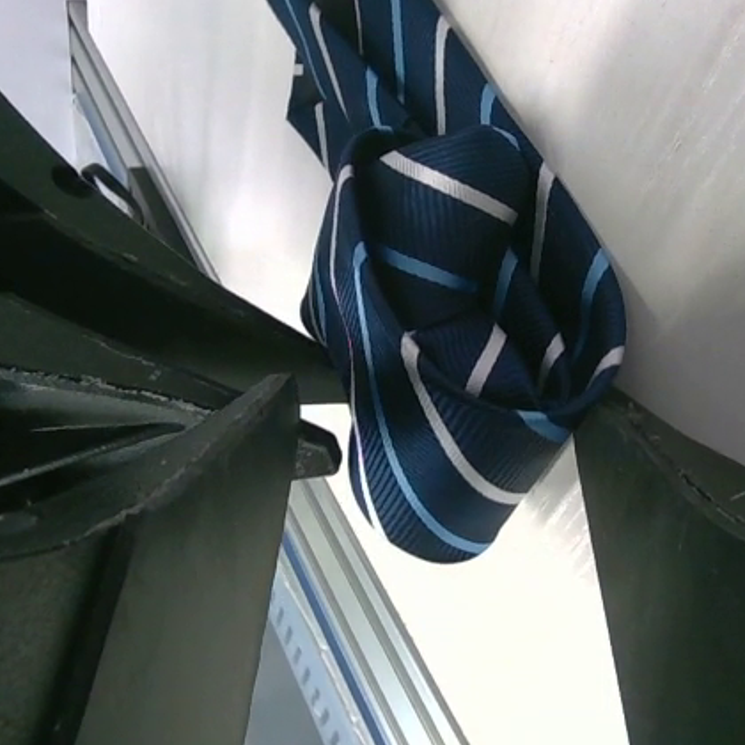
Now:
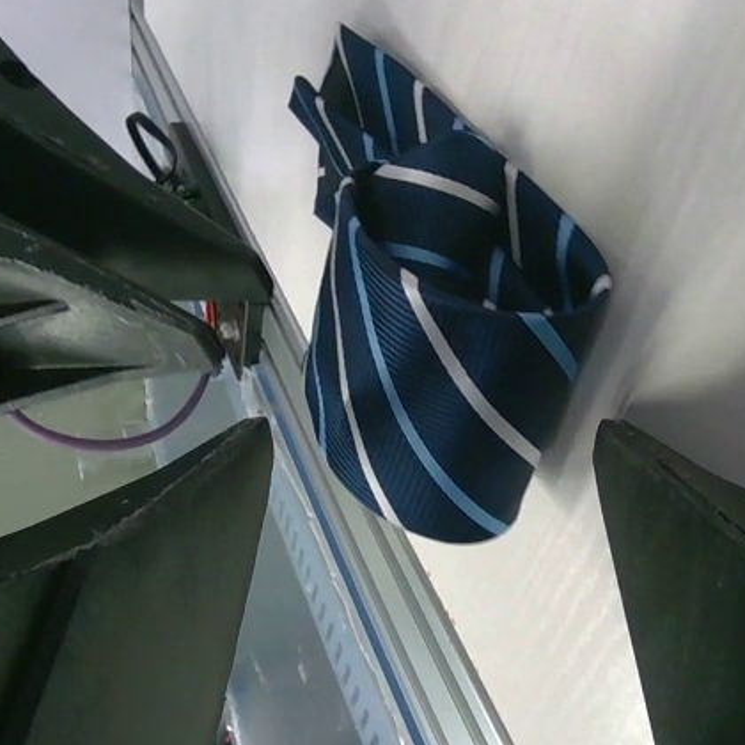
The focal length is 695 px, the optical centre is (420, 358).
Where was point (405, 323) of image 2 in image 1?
moved
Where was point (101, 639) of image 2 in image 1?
on the gripper
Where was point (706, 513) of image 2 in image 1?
on the gripper
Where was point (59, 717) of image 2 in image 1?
on the gripper
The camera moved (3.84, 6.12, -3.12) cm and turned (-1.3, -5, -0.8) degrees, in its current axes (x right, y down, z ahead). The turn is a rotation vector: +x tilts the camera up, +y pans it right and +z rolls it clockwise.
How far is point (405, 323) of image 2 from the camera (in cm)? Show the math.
Same point in image 1: it moved, so can't triangulate
Depth by eye ≈ 13.7 cm
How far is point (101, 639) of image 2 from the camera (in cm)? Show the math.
Same point in image 1: it moves with the camera, so can't triangulate
Depth by eye ≈ 7.8 cm
